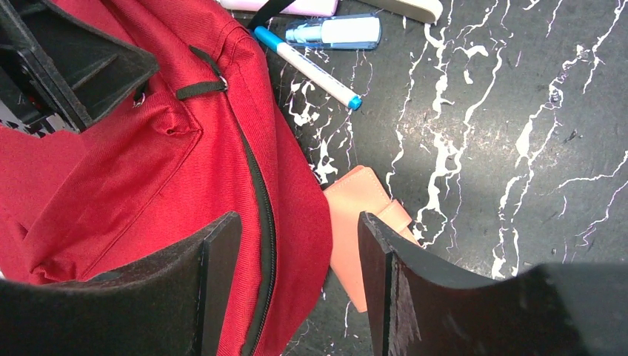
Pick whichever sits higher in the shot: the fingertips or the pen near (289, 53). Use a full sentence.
The pen near (289, 53) is higher in the shot.

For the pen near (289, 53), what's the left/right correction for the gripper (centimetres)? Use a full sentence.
For the fingers to line up with the pen near (289, 53), the hand should shift 1.3 cm left.

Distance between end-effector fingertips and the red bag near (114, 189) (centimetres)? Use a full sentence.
The distance from the fingertips to the red bag near (114, 189) is 20.3 cm.

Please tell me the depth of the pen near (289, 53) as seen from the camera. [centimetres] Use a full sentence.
From the lens, the pen near (289, 53) is about 29.1 cm away.

